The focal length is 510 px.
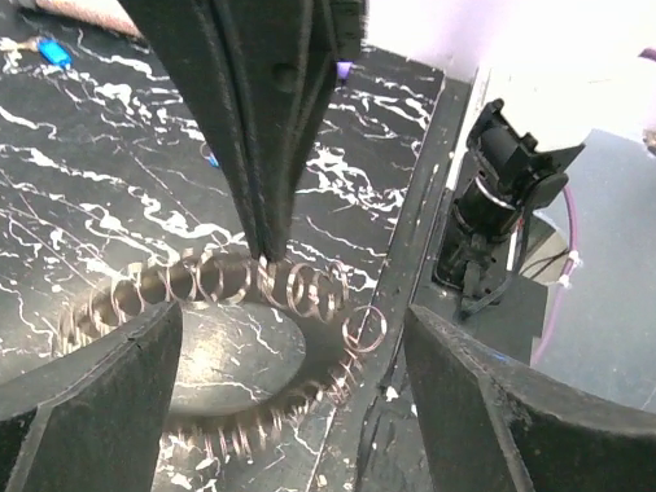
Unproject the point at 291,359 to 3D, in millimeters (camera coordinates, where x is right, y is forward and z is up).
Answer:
(-31, 427, -96)

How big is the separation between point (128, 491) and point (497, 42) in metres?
0.734

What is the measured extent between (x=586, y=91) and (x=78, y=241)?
0.440 meters

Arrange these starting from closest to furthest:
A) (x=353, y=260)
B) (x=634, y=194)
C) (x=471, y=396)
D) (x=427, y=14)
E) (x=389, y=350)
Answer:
(x=471, y=396), (x=389, y=350), (x=353, y=260), (x=634, y=194), (x=427, y=14)

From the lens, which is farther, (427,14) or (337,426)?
(427,14)

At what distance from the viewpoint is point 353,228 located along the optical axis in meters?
0.521

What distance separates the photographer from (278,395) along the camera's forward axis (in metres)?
0.409

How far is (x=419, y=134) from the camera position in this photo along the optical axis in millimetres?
627

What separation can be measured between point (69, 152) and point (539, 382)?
20.68 inches

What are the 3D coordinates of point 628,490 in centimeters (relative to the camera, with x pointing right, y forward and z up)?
(3.2, 5.5, -2.6)

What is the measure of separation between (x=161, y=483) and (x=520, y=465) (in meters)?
0.343

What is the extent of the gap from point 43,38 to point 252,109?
23.20 inches

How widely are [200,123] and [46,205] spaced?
383mm

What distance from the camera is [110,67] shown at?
1.928 ft

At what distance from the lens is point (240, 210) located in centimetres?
17.9

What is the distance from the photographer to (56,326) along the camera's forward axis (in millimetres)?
400

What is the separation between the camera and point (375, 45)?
72.0 cm

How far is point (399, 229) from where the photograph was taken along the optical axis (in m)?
0.535

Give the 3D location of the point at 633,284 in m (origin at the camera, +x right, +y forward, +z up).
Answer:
(0.325, 0.557, -0.041)

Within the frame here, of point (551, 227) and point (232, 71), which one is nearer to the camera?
point (232, 71)

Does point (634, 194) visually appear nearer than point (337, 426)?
No

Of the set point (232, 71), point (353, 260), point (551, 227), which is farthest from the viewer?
point (551, 227)

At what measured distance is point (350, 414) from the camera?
41.4 centimetres
